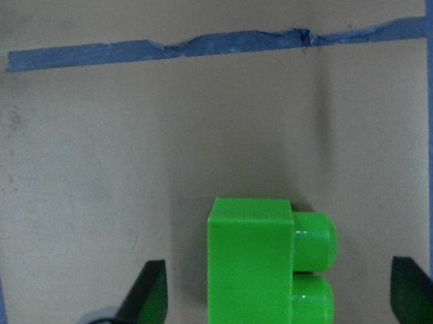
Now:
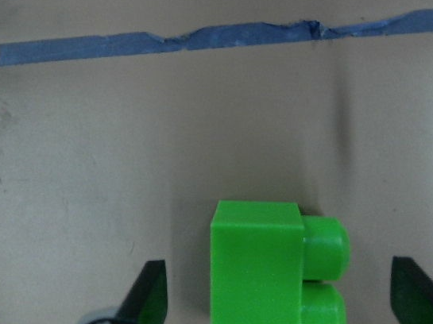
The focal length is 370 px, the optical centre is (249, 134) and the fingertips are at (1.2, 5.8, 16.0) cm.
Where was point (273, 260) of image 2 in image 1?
[265, 253]
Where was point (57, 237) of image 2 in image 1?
[65, 232]
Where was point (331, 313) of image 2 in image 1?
[320, 302]
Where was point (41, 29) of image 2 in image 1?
[49, 37]
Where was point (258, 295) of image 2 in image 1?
[252, 287]
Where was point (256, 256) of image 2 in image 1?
[249, 250]
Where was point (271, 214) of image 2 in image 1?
[264, 210]
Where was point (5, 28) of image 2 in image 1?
[15, 37]
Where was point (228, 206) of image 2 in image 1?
[224, 203]
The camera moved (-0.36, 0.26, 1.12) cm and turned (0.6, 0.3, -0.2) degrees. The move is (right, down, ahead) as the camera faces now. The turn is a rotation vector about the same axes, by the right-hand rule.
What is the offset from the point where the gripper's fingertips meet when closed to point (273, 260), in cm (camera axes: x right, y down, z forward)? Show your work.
In image 1: (265, 253)
Lens distortion: small
With the camera's turn undone = (265, 253) rotated by (-0.6, -0.3, 0.2) degrees = (263, 257)
Parallax in x = 263 − 273 = -10 px
Pixels from centre = 263 − 249 = 14 px
Depth = (focal length × move right − pixels from centre × move ahead) / parallax = (370 × (-0.36) − 14 × 1.12) / (-10) = (-133.2 − 15.68) / (-10) = -148.88 / (-10) = 14.9 cm
Right of the camera = (x − centre x) × depth / focal length = (273 − 249) × 14.9 / 370 = 1.0 cm
Down from the camera = (y − centre y) × depth / focal length = (260 − 134) × 14.9 / 370 = 5.1 cm
From the fingertips = (right, down, depth) − fingertips = (1.0, 5.1, 14.9) − (1.2, 5.8, 16.0) = (-0.2, -0.7, -1.1) cm
If I closed now, would that point be between the fingertips? yes
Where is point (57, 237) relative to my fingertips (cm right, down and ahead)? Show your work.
In image 1: (65, 232)
Lens distortion: small
With the camera's turn undone = (65, 232) rotated by (-0.6, -0.3, 0.2) degrees = (62, 236)
Parallax in x = 62 − 57 = 5 px, too small to triangulate
Depth by eye ≈ 18.4 cm
Right of the camera = (x − centre x) × depth / focal length = (57 − 249) × 18.4 / 370 = -9.5 cm
Down from the camera = (y − centre y) × depth / focal length = (237 − 134) × 18.4 / 370 = 5.1 cm
From the fingertips = (right, down, depth) − fingertips = (-9.5, 5.1, 18.4) − (1.2, 5.8, 16.0) = (-10.7, -0.7, 2.4) cm
If I closed now, would that point be between the fingertips? no
